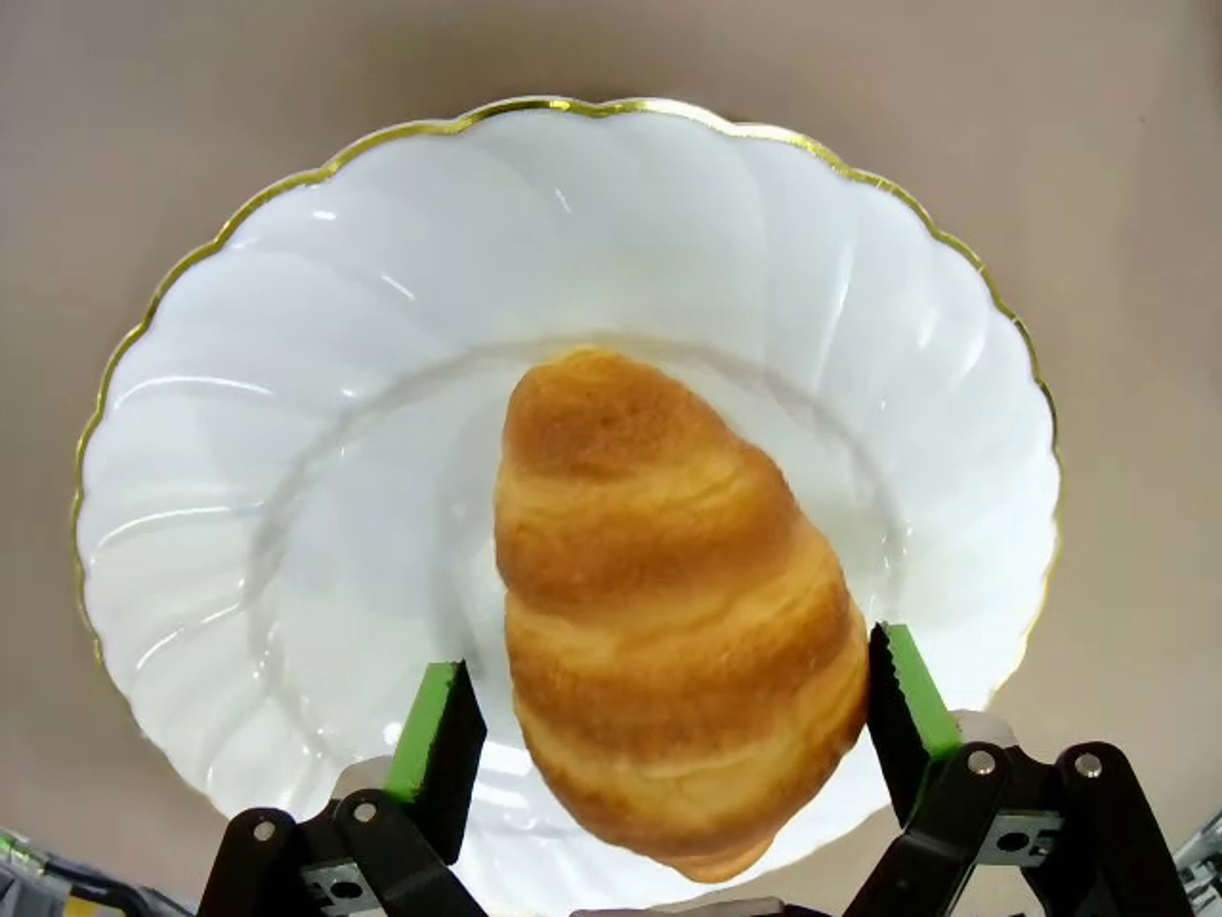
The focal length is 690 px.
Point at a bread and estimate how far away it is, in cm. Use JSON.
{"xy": [659, 593], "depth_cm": 10.1}
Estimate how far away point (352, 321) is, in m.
0.10
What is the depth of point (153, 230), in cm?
9.9
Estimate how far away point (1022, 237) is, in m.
0.12
